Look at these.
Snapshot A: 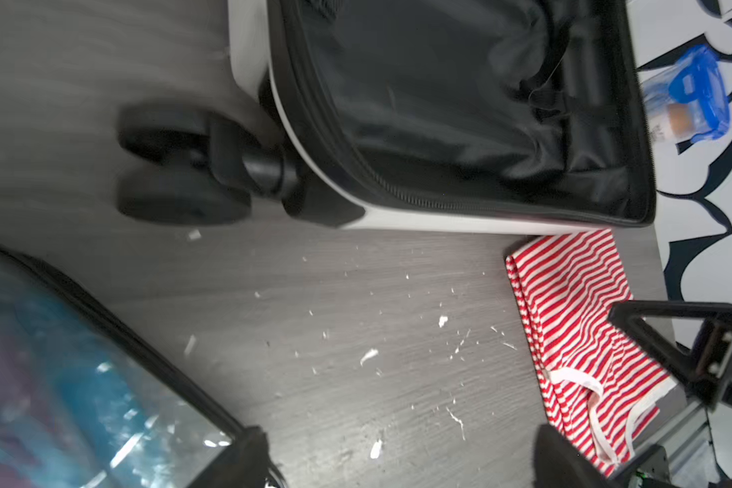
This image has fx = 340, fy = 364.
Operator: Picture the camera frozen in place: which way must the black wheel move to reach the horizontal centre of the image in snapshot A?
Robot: right
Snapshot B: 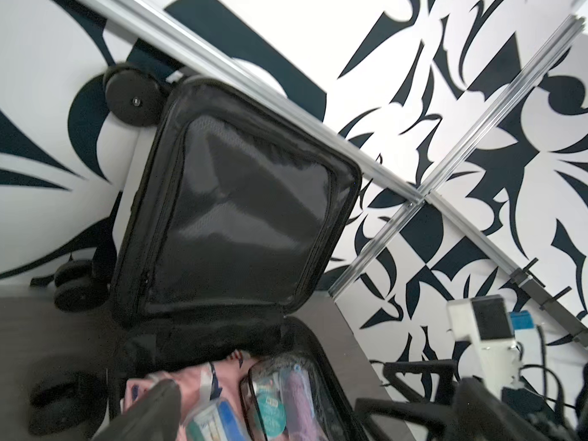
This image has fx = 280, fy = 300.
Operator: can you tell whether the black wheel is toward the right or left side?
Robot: left
